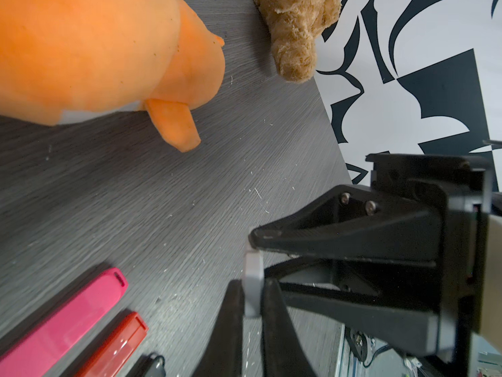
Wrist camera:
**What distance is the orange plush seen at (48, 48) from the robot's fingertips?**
About 11.1 cm

